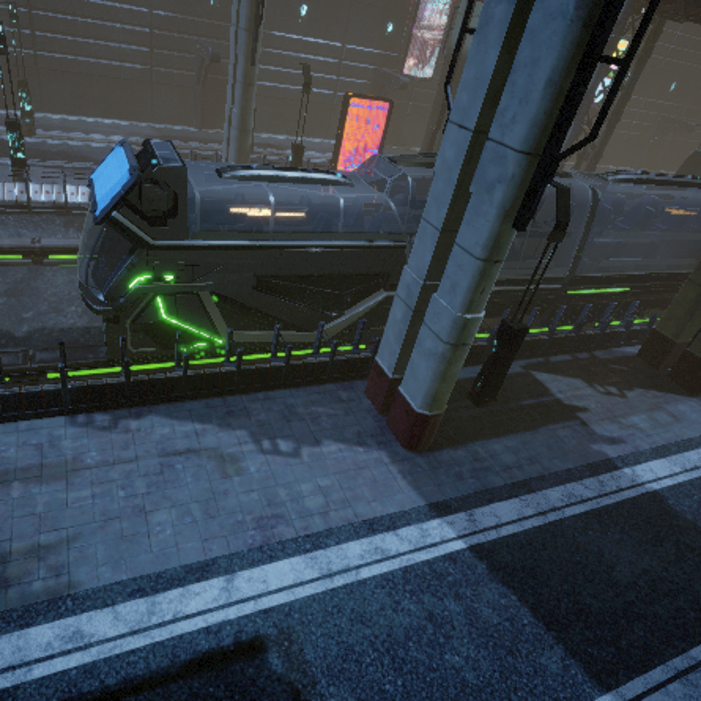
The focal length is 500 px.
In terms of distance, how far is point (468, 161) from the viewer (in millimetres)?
9065

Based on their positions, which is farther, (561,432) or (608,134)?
(608,134)

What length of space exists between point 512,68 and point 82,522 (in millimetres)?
10129

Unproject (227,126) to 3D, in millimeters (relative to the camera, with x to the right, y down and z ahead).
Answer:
(-5416, -9774, 21617)

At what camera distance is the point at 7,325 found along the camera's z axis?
13.7 meters

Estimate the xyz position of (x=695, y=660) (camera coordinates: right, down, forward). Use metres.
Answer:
(5.79, 5.24, 9.02)

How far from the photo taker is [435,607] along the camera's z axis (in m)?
8.65

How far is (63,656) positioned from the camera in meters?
6.70

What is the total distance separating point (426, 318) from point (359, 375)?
3503mm

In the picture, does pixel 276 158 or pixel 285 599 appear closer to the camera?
pixel 285 599

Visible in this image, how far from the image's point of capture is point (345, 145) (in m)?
35.5

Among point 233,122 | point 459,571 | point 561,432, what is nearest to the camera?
point 459,571

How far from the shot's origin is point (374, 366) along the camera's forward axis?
12.3 m

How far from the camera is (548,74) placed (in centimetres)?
737

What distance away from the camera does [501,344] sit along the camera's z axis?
1252 cm

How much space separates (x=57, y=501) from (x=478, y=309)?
8342 mm

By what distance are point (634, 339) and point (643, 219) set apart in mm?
4136

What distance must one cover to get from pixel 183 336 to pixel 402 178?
73.9ft

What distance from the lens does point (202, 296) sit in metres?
12.0

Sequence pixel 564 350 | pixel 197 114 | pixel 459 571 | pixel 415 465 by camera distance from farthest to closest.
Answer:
pixel 197 114
pixel 564 350
pixel 415 465
pixel 459 571

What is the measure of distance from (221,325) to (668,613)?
11.0 meters

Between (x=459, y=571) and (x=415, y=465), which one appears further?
(x=415, y=465)

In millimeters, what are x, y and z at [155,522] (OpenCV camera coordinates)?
(-3457, 3021, 8652)
